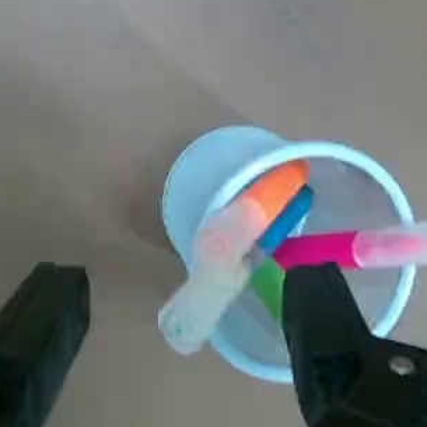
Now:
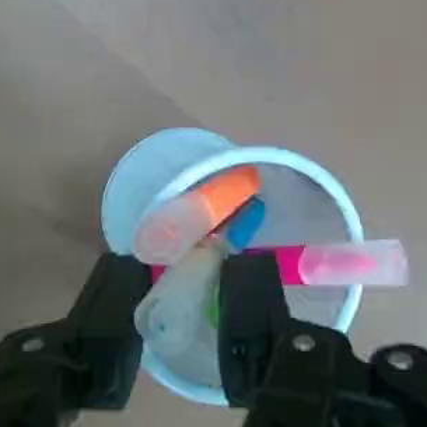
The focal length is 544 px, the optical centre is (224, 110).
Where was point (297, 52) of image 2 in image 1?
[343, 52]
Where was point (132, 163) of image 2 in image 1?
[190, 161]
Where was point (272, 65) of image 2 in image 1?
[319, 64]
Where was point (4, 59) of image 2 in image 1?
[71, 67]
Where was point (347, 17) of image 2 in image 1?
[391, 16]
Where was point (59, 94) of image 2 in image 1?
[121, 98]
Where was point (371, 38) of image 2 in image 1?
[415, 35]
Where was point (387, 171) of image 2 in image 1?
out of view
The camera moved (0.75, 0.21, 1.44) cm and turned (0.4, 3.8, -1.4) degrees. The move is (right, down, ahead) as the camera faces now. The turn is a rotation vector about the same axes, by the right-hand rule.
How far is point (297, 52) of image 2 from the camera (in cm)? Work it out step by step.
Match in image 1: (343, 52)
Lens distortion: small
With the camera's turn undone = (343, 52) rotated by (-0.4, -3.8, 1.4) degrees = (307, 59)
Disparity in x = 307 − 297 = 10 px
Pixels from centre = 307 − 224 = 83 px
Depth = (focal length × move right − pixels from centre × move ahead) ÷ disparity = (544 × 0.75 − 83 × 1.44) ÷ 10 = (408 − 119.52) ÷ 10 = 288.48 ÷ 10 = 28.8 cm
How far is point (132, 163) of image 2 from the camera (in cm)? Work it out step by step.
Match in image 1: (190, 161)
Lens distortion: small
With the camera's turn undone = (190, 161) rotated by (-0.4, -3.8, 1.4) degrees = (152, 164)
Disparity in x = 152 − 132 = 20 px
Pixels from centre = 152 − 224 = -72 px
Depth = (focal length × move right − pixels from centre × move ahead) ÷ disparity = (544 × 0.75 − (-72) × 1.44) ÷ 20 = (408 − (-103.68)) ÷ 20 = 511.68 ÷ 20 = 25.6 cm
